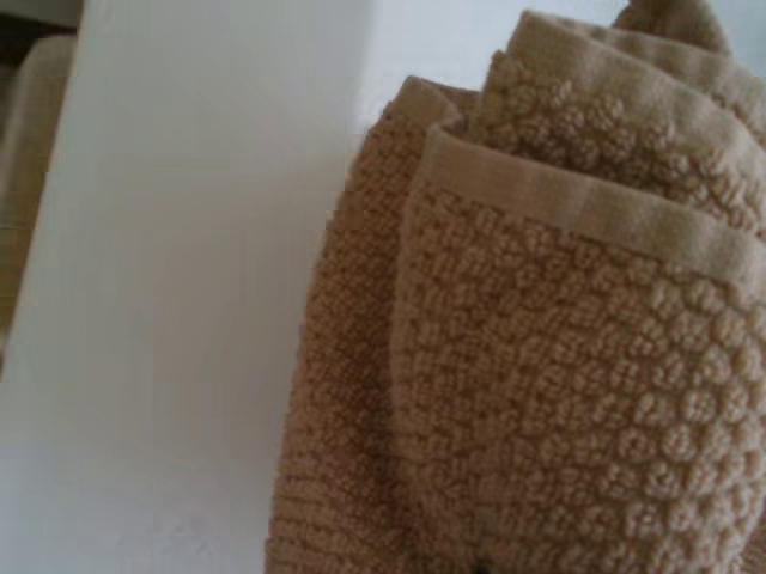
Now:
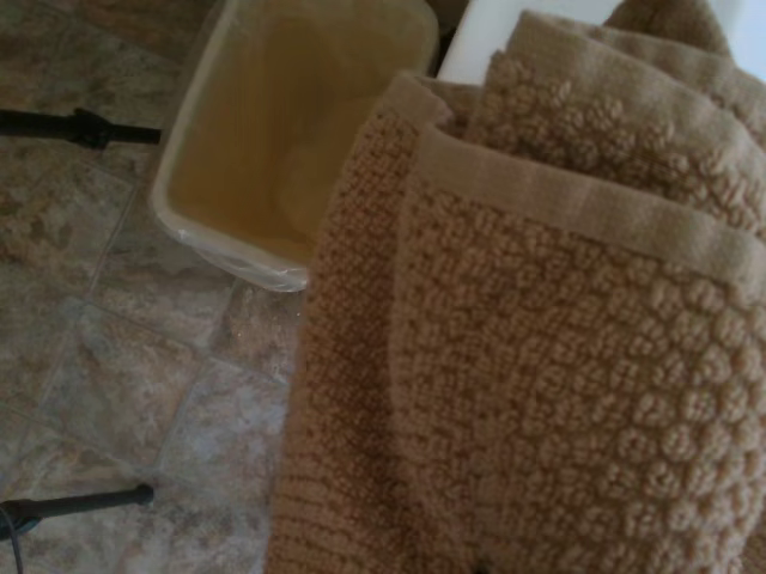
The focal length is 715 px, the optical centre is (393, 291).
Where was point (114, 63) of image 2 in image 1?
out of view
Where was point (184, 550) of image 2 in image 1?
out of view
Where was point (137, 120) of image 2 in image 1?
out of view
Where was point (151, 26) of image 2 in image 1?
out of view
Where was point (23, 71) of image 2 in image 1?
out of view
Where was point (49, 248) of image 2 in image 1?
out of view
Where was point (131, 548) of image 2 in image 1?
out of view
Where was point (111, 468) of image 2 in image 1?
out of view
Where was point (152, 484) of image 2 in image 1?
out of view
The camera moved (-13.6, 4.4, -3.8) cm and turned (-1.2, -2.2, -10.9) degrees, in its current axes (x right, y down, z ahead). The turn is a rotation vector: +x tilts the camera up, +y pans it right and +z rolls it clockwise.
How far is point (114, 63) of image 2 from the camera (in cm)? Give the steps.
In image 1: out of view, so can't triangulate
Depth by eye ≈ 112.2 cm
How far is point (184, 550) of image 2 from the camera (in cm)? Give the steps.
In image 1: out of view, so can't triangulate
Depth by eye ≈ 109.6 cm
